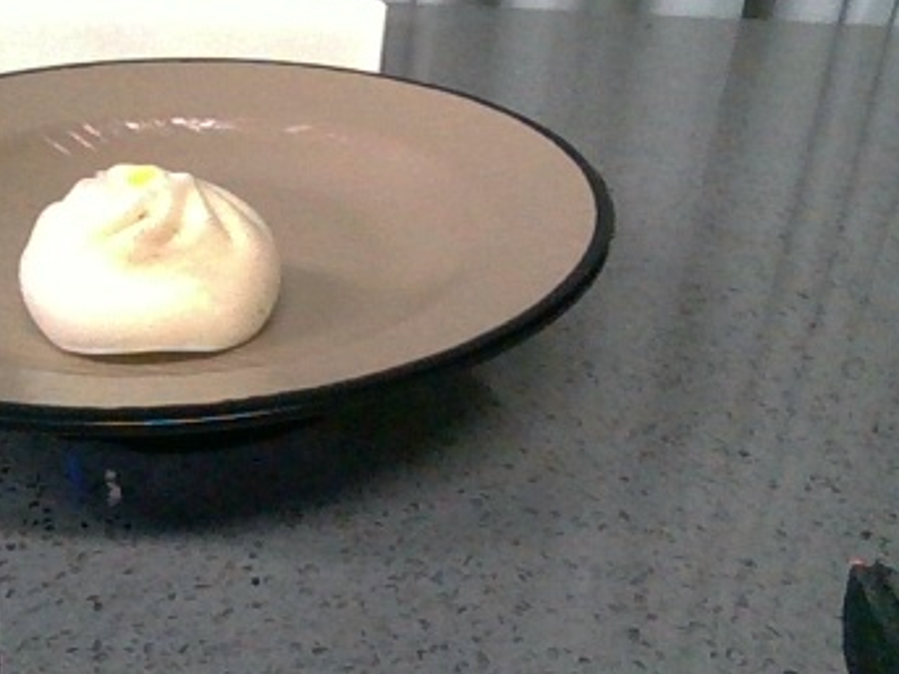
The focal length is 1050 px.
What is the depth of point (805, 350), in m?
0.30
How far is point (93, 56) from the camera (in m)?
0.55
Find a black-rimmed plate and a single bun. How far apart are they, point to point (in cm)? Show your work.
Black-rimmed plate: at (391, 190), depth ~ 31.5 cm
Single bun: at (148, 260), depth ~ 22.3 cm
Difference across the image ~ 6.6 cm
Depth difference = 31.5 - 22.3 = 9.2 cm
Total distance = sqrt(difference across the image**2 + depth difference**2) = sqrt(6.6**2 + 9.2**2) = 11.3 cm
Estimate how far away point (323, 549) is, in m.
0.22
